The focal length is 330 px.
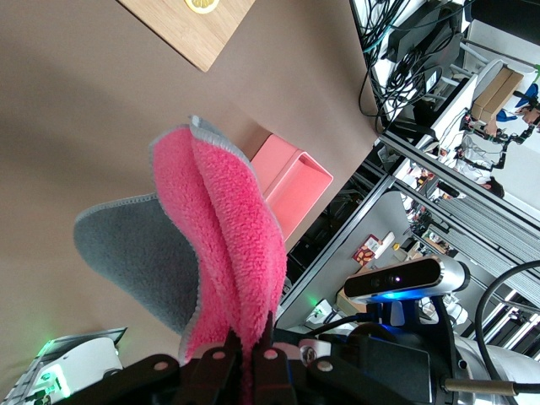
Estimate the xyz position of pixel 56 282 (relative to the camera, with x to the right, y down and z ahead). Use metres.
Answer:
(-0.389, 0.137, 0.584)

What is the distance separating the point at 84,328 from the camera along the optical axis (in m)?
0.718

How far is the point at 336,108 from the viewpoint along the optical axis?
893 millimetres

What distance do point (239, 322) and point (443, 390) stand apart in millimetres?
172

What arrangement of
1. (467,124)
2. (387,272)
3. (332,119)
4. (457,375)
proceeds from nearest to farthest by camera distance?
(457,375) < (387,272) < (332,119) < (467,124)

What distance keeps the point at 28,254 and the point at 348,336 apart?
0.521 m

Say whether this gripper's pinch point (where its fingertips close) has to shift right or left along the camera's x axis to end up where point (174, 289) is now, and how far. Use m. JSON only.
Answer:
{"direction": "left", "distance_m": 0.050}

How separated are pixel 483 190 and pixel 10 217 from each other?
1.187 metres

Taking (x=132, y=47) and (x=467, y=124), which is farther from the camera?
(x=467, y=124)

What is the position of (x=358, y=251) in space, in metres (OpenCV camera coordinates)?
(0.593, 0.311, 2.269)

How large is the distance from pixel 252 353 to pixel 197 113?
514 mm

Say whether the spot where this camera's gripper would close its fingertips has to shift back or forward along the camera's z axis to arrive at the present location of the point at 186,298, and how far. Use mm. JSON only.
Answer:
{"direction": "forward", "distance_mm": 33}

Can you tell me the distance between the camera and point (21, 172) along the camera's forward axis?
0.428m

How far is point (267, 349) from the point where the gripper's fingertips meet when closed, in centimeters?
4.5

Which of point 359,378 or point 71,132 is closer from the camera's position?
point 359,378

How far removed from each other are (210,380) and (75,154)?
46.8 cm

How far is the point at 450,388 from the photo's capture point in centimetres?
21.8

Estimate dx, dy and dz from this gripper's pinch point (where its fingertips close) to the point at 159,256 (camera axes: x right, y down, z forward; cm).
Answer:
(-5.9, -3.1, 3.7)

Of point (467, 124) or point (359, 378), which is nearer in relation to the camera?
point (359, 378)

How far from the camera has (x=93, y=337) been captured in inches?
29.67

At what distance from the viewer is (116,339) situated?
0.827 metres

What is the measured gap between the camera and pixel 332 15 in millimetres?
660

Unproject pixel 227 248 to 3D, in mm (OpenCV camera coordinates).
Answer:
(-21, 19, 150)

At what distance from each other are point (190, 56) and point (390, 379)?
0.479m

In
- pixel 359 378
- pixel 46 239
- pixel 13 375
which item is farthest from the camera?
pixel 13 375

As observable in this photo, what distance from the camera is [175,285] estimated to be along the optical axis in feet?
0.652

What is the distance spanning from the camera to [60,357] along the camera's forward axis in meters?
0.708
